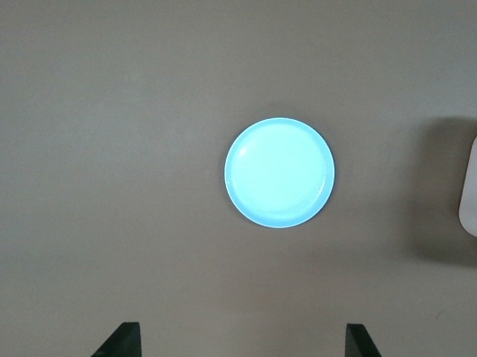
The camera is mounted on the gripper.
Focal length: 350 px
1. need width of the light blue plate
approx. 18.4 cm
